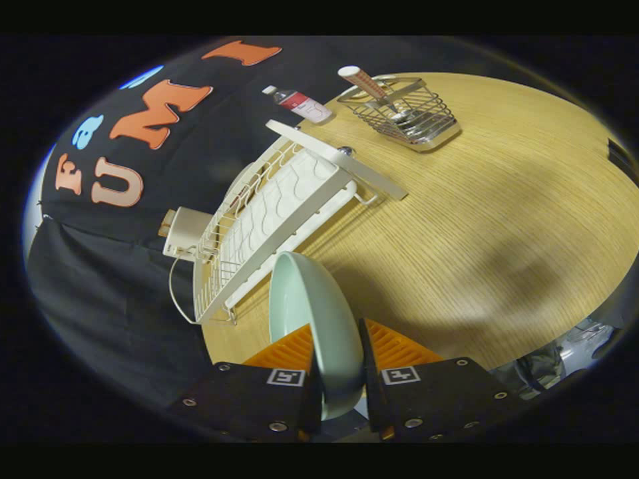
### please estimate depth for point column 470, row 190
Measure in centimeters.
Depth: 15 cm.

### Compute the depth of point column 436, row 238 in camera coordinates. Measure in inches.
Point column 436, row 238 sits about 6 in away.

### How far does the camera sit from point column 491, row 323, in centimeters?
That's 11 cm.

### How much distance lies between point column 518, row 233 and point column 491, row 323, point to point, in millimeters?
Best guess: 78 mm.

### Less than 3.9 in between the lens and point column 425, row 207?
no

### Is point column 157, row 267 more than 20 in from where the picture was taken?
yes

